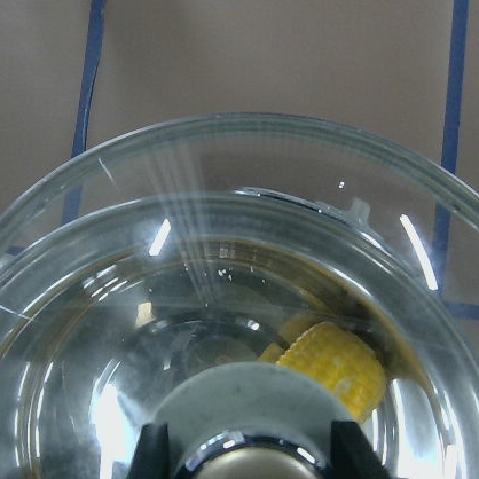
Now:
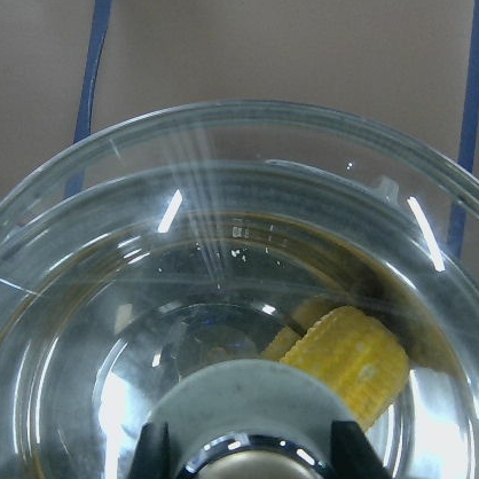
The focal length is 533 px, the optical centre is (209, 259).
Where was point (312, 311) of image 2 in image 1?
[294, 327]
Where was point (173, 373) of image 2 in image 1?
[167, 386]
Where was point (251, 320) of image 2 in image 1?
[239, 336]
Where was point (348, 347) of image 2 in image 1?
[330, 361]
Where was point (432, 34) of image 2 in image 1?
[412, 54]
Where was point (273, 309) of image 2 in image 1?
[259, 326]
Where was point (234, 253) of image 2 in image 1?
[220, 273]
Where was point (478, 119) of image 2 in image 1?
[459, 134]
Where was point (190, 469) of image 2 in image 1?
moved
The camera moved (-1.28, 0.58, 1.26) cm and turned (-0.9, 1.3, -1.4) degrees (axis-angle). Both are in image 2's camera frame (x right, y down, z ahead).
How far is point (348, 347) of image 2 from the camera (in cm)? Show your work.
In image 1: (330, 361)
Lens distortion: small
Without the rotation = (330, 361) rotated by (0.9, -1.3, 1.4) degrees = (315, 355)
Parallax in x = 315 − 348 = -33 px
Pixels from centre = 315 − 209 = 106 px
Depth = (focal length × move right − pixels from centre × move ahead) ÷ parallax = (533 × (-1.28) − 106 × 1.26) ÷ (-33) = (-682.24 − 133.56) ÷ (-33) = -815.8 ÷ (-33) = 24.7 cm
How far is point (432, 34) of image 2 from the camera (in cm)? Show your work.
In image 1: (412, 54)
Lens distortion: small
Without the rotation = (412, 54) rotated by (0.9, -1.3, 1.4) degrees = (404, 51)
Parallax in x = 404 − 432 = -28 px
Pixels from centre = 404 − 209 = 195 px
Depth = (focal length × move right − pixels from centre × move ahead) ÷ parallax = (533 × (-1.28) − 195 × 1.26) ÷ (-28) = (-682.24 − 245.7) ÷ (-28) = -927.94 ÷ (-28) = 33.1 cm
